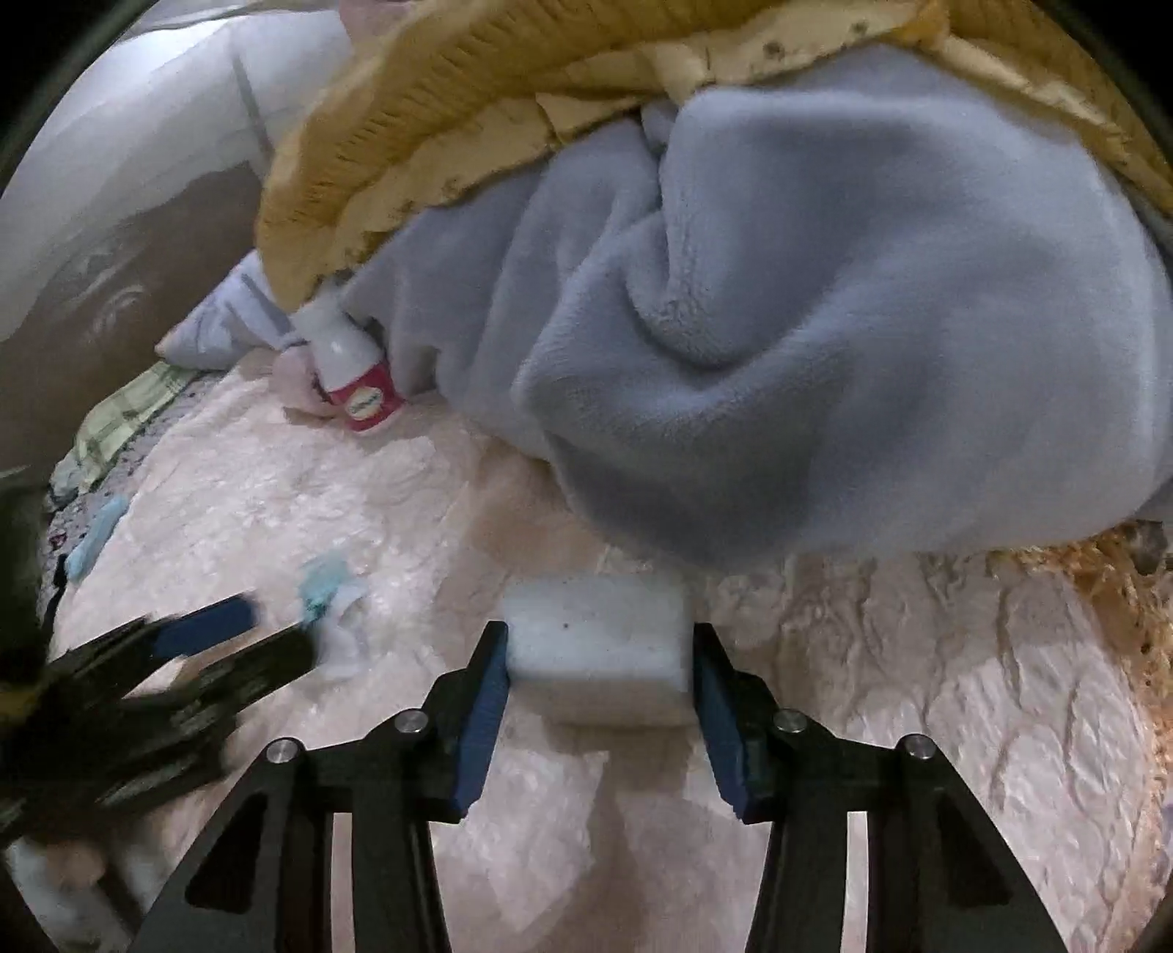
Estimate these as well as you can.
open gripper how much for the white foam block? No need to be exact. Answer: The width across the white foam block works out to 0.05 m.
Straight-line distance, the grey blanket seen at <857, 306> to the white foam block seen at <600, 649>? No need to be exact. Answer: The real-world distance between the grey blanket seen at <857, 306> and the white foam block seen at <600, 649> is approximately 0.09 m.
